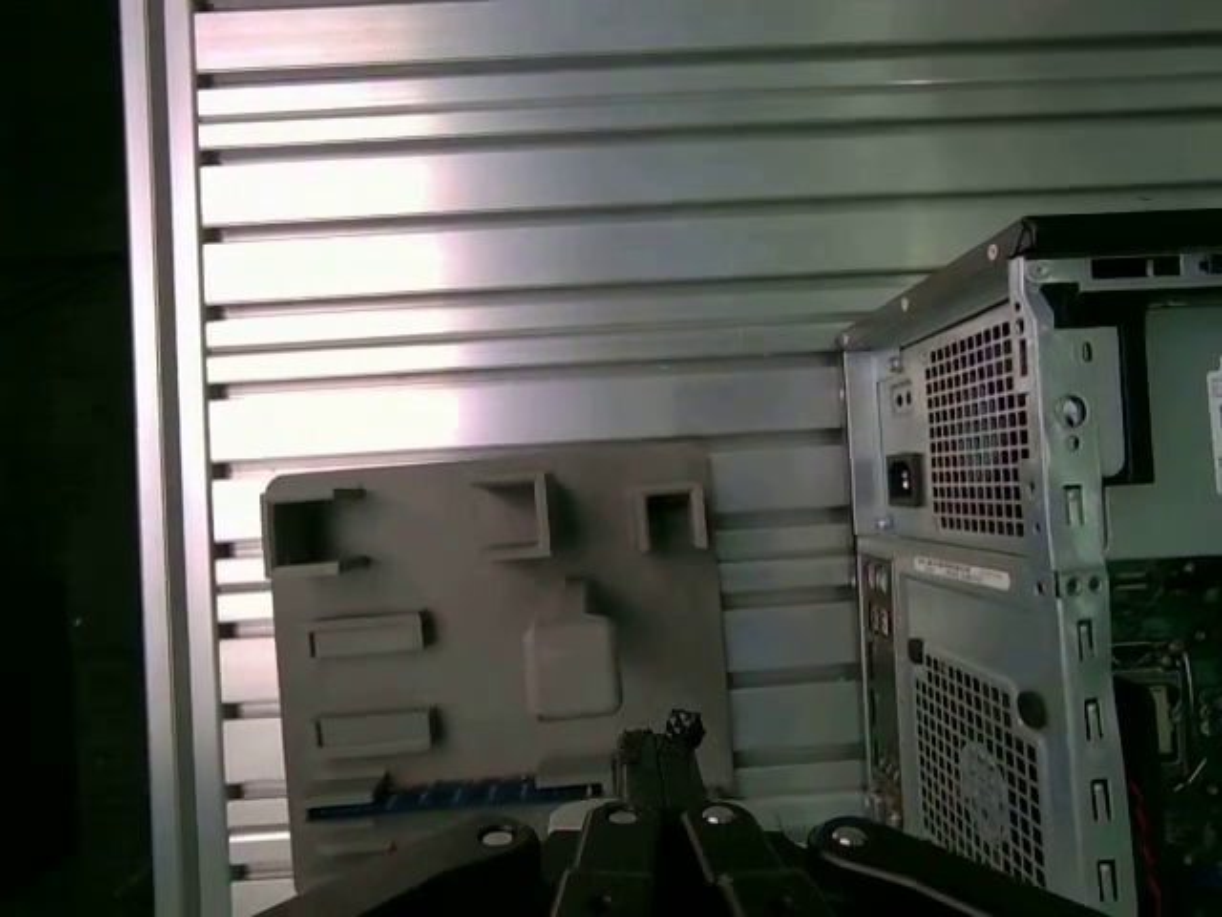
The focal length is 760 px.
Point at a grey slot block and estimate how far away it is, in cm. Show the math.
Pixel: (434, 663)
Edge pixels: (279, 679), (722, 641)
Apparent size = √((722 - 279)² + (679 - 641)²) = 445 px
True size ≈ 21.7 cm
Depth = focal length · true size / apparent size = 760 · 21.7 / 445 = 37.1 cm
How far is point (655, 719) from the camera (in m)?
0.370
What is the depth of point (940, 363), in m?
0.305
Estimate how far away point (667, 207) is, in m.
0.385
